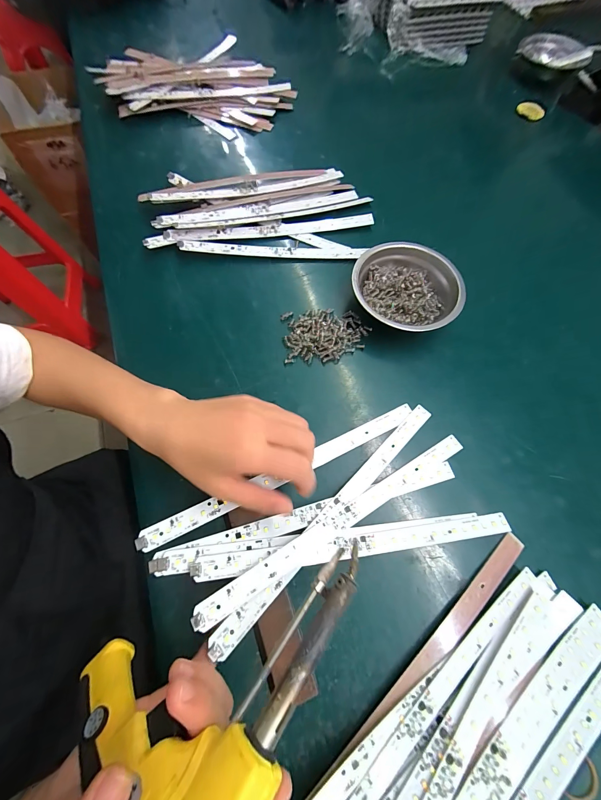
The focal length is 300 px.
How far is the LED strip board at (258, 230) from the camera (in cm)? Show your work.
Opposite edges: (170, 238), (373, 220)
True size ≈ 27.9 cm
Size in pixels = √((373 − 170)² + (238 − 220)²) = 204 px
Distance = focal length × true size ÷ size in pixels = 300 × 27.9 ÷ 204 = 41.0 cm
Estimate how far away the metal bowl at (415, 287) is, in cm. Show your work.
Opposite edges: (352, 287), (465, 287)
True size ≈ 13.5 cm
Size in pixels = 465 − 352 = 113 px
Distance = focal length × true size ÷ size in pixels = 300 × 13.5 ÷ 113 = 35.8 cm
